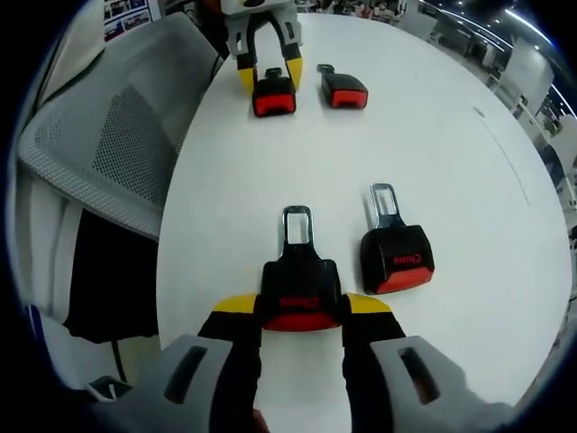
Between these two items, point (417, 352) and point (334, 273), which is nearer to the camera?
point (417, 352)

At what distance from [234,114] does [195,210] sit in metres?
0.151

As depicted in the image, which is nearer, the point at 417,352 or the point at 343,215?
the point at 417,352

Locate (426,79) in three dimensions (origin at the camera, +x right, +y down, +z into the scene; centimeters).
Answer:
(34.1, -35.1, 30.2)

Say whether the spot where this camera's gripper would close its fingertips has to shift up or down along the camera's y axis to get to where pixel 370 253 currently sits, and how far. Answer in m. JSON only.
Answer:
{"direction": "up", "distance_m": 0.035}

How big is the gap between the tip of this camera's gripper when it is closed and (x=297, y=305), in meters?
0.018

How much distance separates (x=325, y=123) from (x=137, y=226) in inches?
9.69

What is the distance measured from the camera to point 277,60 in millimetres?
300

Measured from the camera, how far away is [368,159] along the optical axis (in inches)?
7.68

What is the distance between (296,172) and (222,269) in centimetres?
11.4

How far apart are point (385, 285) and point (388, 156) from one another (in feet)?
0.499

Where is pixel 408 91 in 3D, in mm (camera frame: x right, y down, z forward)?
(229, -249, 268)

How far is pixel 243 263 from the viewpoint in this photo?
14.9 cm

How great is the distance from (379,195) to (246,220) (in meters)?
0.123

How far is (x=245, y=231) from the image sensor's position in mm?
161

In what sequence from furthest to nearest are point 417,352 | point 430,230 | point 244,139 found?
point 244,139 → point 430,230 → point 417,352

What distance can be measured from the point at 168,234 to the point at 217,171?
3.27 inches

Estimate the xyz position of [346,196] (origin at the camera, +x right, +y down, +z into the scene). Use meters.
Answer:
(0.050, -0.019, 0.174)

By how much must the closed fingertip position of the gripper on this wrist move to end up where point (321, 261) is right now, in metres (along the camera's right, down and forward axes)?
(0.015, -0.031, 0.005)

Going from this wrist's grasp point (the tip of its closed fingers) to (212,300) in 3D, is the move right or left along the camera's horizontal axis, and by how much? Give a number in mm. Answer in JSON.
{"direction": "left", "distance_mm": 70}

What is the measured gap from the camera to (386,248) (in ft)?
0.406

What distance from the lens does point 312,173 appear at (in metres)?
0.185

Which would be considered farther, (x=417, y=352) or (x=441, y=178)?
(x=441, y=178)

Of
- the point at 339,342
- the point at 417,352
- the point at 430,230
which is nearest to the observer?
the point at 417,352

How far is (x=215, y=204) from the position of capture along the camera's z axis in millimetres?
172

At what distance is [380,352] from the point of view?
0.166ft

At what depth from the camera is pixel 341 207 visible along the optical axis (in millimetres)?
170
